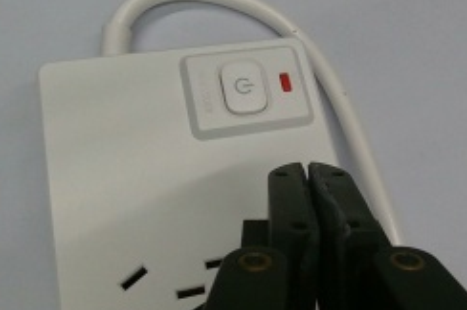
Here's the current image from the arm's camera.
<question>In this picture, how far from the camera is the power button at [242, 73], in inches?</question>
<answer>5.2 in</answer>
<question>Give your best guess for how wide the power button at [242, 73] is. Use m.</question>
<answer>0.012 m</answer>
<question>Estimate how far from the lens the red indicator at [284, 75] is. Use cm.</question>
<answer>13.4 cm</answer>
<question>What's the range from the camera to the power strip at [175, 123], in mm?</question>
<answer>125 mm</answer>
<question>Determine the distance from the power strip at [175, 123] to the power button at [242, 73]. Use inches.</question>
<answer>1.0 in</answer>
